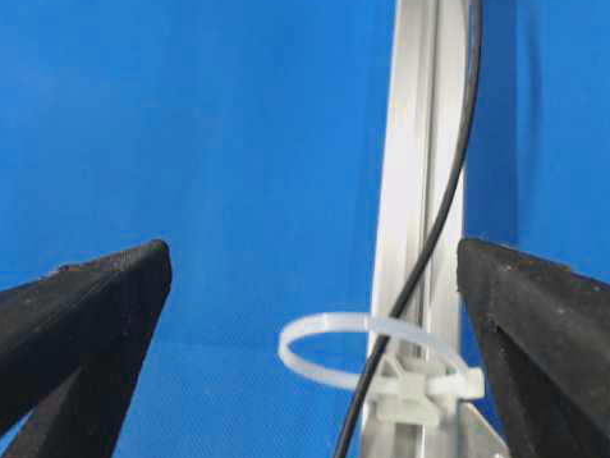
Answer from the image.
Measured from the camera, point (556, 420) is 4.9 inches away.
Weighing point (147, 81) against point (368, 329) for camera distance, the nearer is point (368, 329).
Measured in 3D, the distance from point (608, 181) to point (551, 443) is 8.7 inches.
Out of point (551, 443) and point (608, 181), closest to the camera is point (551, 443).
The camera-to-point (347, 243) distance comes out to 12.5 inches.
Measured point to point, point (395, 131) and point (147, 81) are 4.6 inches apart.
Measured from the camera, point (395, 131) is 12.2 inches away.
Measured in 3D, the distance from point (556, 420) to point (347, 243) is 7.7 inches.
